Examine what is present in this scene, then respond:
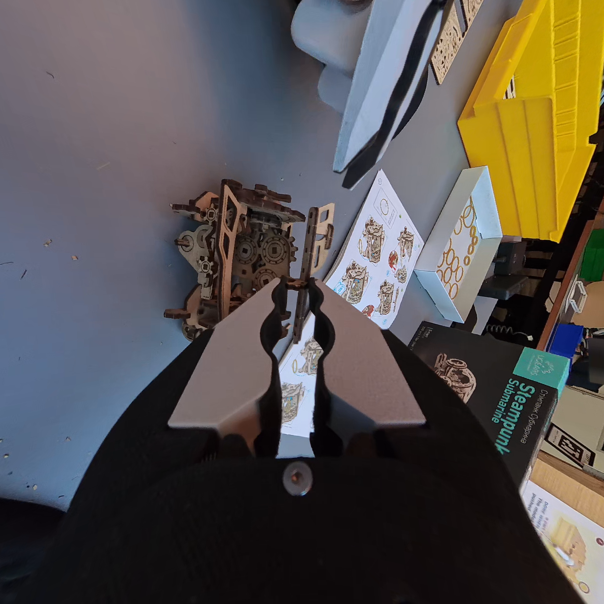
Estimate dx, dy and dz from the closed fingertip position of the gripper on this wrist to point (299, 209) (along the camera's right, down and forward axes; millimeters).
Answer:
(-1, -70, 76)

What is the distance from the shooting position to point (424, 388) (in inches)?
2.86

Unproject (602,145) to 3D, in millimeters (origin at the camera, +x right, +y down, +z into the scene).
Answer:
(2460, -1284, 2074)

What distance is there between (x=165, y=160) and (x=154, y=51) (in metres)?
0.057

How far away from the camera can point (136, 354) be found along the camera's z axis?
173 millimetres

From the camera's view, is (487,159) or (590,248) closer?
(487,159)

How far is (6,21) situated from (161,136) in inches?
2.65

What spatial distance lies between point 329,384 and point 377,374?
0.015 meters

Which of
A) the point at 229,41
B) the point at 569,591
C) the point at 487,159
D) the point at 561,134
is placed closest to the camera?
the point at 569,591

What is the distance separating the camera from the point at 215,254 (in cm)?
14.8

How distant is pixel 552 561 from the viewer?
43 mm

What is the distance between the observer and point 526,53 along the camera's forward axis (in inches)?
15.27

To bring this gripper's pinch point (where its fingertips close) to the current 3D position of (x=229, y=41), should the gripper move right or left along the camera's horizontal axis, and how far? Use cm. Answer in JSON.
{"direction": "left", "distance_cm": 4.7}

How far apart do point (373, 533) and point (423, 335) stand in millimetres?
401

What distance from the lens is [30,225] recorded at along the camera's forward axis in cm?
13.1

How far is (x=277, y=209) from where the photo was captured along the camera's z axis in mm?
138

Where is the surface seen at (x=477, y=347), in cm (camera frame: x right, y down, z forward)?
(23.8, 6.1, 34.4)

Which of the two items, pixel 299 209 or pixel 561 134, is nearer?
pixel 299 209

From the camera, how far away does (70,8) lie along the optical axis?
0.408 feet

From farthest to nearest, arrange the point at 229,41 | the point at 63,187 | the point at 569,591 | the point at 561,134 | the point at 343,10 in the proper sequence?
1. the point at 561,134
2. the point at 229,41
3. the point at 63,187
4. the point at 343,10
5. the point at 569,591

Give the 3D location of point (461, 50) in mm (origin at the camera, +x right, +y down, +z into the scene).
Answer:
(207, -326, 328)

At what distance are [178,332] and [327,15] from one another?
0.654 feet

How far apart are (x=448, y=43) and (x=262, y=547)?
475mm

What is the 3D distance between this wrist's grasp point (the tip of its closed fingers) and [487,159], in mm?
410

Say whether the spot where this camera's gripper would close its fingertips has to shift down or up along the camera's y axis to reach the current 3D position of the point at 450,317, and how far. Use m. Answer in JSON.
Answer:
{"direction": "down", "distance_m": 0.041}

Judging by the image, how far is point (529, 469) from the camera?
0.819 ft
